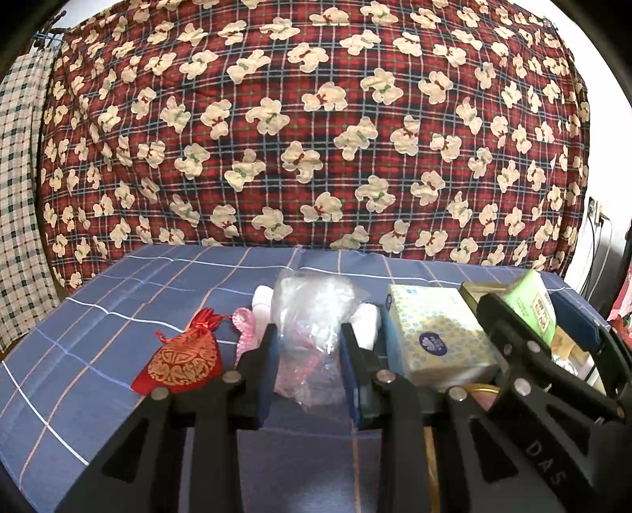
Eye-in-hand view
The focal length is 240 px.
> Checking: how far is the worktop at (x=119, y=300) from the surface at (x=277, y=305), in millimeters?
300
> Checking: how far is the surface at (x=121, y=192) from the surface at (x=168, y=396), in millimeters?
607
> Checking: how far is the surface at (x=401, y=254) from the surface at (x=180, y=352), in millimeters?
450
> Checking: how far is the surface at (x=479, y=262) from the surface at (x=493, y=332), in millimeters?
518
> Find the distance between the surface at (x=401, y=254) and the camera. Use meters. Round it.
0.49
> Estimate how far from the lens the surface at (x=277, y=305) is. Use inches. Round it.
5
